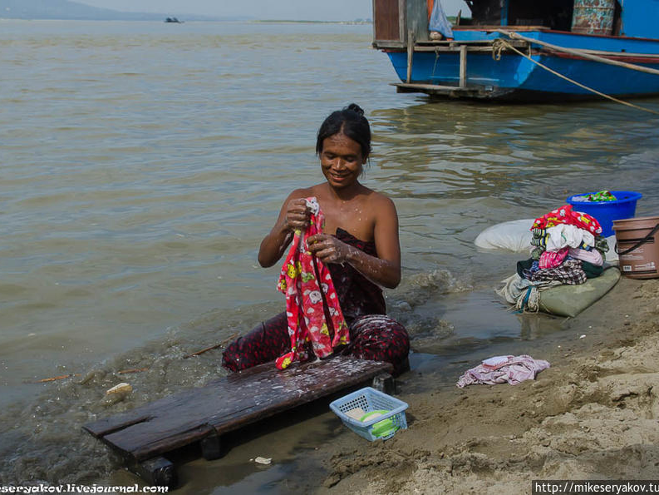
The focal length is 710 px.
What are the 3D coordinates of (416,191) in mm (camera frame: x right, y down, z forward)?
(954, -608, 7746)

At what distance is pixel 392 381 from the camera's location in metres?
3.15

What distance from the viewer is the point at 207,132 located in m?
11.2

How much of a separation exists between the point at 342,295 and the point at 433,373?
1.93 ft

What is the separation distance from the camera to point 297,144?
10.4 m

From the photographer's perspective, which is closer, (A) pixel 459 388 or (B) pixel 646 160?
(A) pixel 459 388

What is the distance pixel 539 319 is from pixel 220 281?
7.81 feet

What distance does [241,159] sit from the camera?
9.35m

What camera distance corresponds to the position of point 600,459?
218cm

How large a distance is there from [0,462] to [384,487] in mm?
1677

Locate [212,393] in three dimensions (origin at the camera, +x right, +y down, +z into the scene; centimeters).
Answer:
(-50, 62, 305)

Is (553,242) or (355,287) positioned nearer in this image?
(355,287)

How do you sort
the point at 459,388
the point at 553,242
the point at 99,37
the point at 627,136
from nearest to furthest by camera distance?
1. the point at 459,388
2. the point at 553,242
3. the point at 627,136
4. the point at 99,37

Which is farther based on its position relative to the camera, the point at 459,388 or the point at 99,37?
the point at 99,37

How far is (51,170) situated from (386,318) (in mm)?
6249

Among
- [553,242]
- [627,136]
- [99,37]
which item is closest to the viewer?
[553,242]

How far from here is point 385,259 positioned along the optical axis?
10.8ft

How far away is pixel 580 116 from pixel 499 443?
38.7 ft

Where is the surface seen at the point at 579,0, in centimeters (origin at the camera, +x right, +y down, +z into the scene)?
(491, -484, 1389)

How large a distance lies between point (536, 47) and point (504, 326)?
9.92 m

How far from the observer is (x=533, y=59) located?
12814 mm

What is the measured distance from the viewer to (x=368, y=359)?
3317mm

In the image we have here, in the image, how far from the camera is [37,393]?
3.68m
